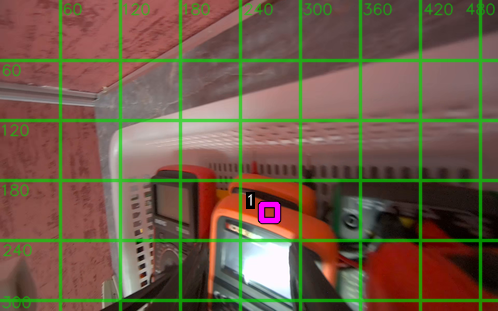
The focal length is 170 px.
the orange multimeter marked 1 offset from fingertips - right 14mm, then up 5mm, then forward 22mm
